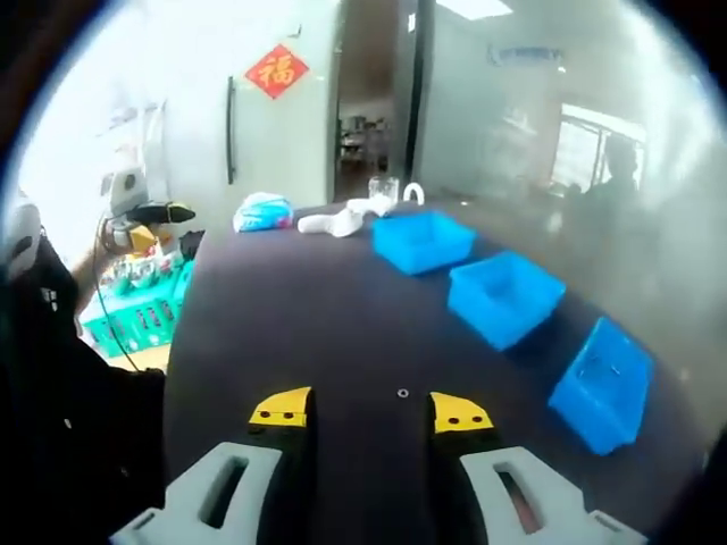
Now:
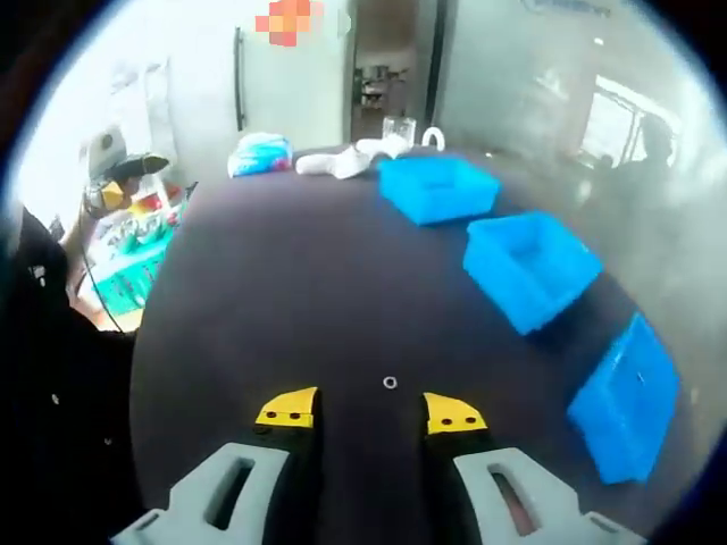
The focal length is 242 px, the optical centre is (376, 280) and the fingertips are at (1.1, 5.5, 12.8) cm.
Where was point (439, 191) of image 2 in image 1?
[423, 245]
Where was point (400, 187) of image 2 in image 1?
[391, 244]
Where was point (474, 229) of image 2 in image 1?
[455, 275]
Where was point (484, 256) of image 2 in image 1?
[465, 295]
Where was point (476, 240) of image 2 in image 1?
[457, 283]
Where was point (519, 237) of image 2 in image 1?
[494, 277]
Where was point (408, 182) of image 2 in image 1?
[397, 239]
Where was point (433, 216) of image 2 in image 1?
[420, 267]
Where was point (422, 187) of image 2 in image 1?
[409, 243]
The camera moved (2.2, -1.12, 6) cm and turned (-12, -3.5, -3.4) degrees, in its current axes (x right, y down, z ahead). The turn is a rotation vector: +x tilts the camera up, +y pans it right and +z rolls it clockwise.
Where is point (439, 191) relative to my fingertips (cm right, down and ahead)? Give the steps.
Match in image 1: (423, 245)
Lens distortion: small
Corrected for the turn = (423, 245) rotated by (12, 3.5, 3.4) degrees = (445, 193)
Parallax in x = 445 - 439 = 6 px, too small to triangulate
Estimated depth: about 27.7 cm
Right of the camera: about 7.7 cm
Down from the camera: about -11.0 cm
From the fingertips = (right, down, depth) - fingertips = (7.7, -11.0, 27.7) - (1.1, 5.5, 12.8) = (6.6, -16.5, 14.9) cm
Between the fingers? no
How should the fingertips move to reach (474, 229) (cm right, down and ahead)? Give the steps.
Match in image 1: (455, 275)
Lens distortion: small
Corrected for the turn = (455, 275) rotated by (12, 3.5, 3.4) degrees = (476, 228)
Parallax in x = 476 - 474 = 2 px, too small to triangulate
Estimated depth: about 22.1 cm
Right of the camera: about 9.6 cm
Down from the camera: about -5.0 cm
From the fingertips = (right, down, depth) - fingertips = (9.6, -5.0, 22.1) - (1.1, 5.5, 12.8) = (8.5, -10.5, 9.3) cm
Between the fingers? no
